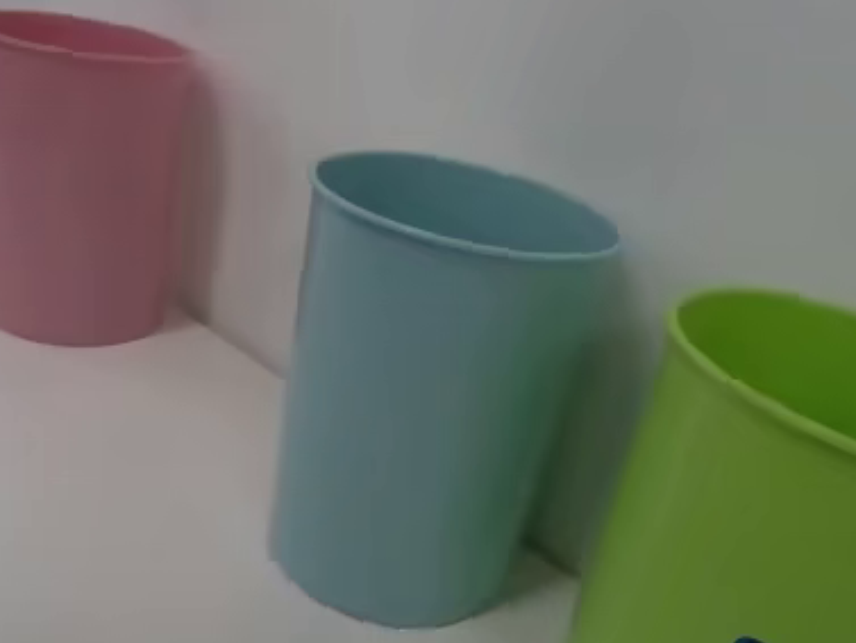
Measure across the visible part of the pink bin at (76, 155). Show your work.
True size ≈ 26.0 cm
Opposite edges: (78, 19), (78, 344)
Size in pixels = 344 − 19 = 325 px
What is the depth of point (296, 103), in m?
0.636
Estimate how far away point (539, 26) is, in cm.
49.1
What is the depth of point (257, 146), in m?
0.675
